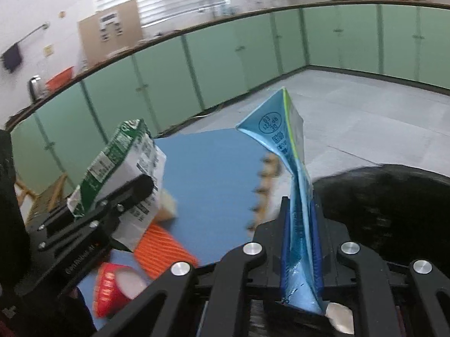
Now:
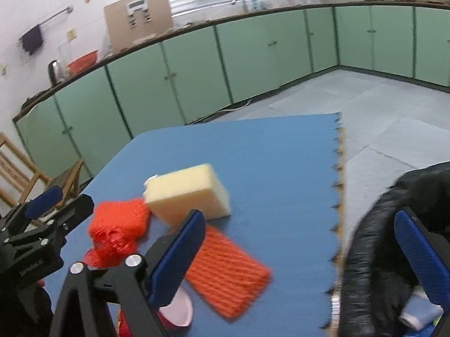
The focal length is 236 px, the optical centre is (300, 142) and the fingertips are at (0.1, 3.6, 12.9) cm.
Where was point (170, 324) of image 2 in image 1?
[125, 296]
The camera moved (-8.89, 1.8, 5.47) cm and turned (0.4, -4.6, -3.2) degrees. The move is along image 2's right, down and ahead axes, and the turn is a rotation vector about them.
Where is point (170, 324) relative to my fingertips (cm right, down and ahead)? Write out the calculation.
Match in image 1: (125, 296)
Lens distortion: too large to triangulate
Estimated depth ~ 14.0 cm
Right of the camera ~ -11.7 cm
Down from the camera ~ 16.5 cm
From the fingertips = (right, down, depth) - fingertips = (-11.7, 16.5, 14.0) - (0.1, 3.6, 12.9) = (-11.8, 12.9, 1.1) cm
Between the fingers? no
